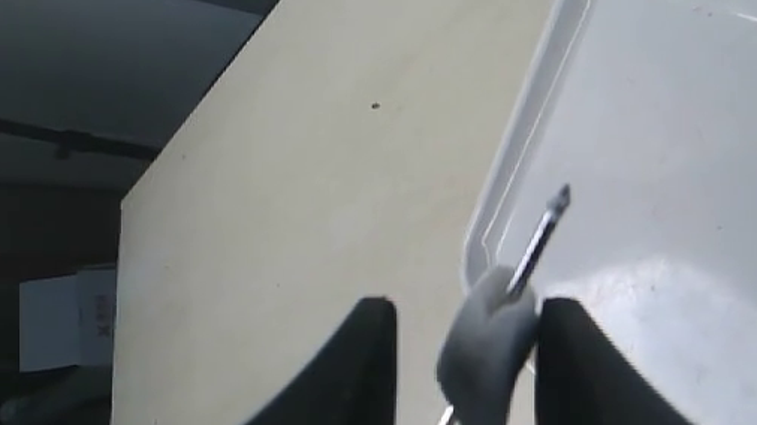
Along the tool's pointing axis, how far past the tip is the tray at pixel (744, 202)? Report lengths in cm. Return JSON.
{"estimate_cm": 14.7}
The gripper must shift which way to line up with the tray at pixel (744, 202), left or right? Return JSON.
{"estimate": "right"}
